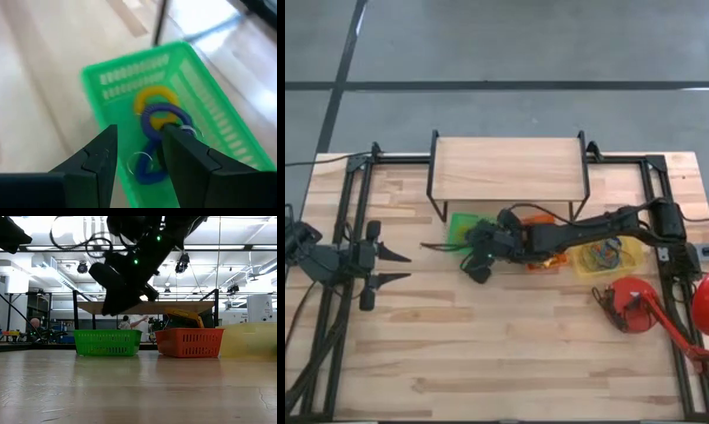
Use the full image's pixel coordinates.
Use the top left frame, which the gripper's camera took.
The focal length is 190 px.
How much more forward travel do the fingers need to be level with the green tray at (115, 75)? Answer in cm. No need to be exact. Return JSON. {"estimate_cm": 9}
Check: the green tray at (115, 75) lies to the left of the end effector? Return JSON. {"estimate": true}
